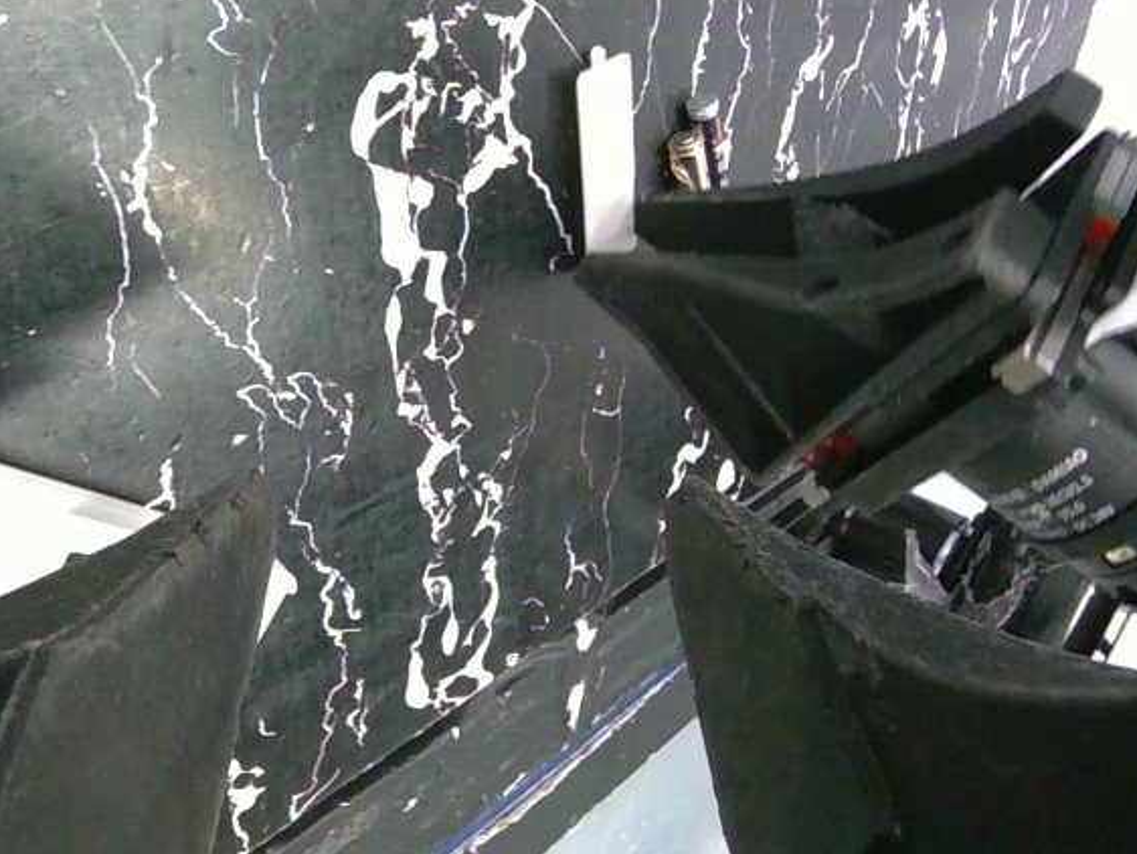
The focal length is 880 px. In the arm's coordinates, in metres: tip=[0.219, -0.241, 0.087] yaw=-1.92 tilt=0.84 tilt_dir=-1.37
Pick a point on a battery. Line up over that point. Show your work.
Battery: at (701, 108)
Going straight down, the gripper lands at: (242, 350)
Error right in the picture ~ 0.159 m
Error up in the picture ~ 0.036 m
Picture right, in the arm's axes = (cos(yaw), sin(yaw)) = (cos(-1.92), sin(-1.92)) = (-0.342, -0.940)
Picture up, in the arm's axes = (-sin(yaw), cos(yaw)) = (0.940, -0.342)
Move = error right * picture right + error up * picture up = 0.159 * (-0.342, -0.940) + 0.036 * (0.940, -0.342) = (-0.021, -0.162) m
Goal = tip + move = (0.219, -0.241) + (-0.021, -0.162) = (0.198, -0.403) m
Distance to move = sqrt((-0.021)**2 + (-0.162)**2) = 0.163 m
Lined up before the move (within 0.02 m)? 0.163 >= 0.02, so no
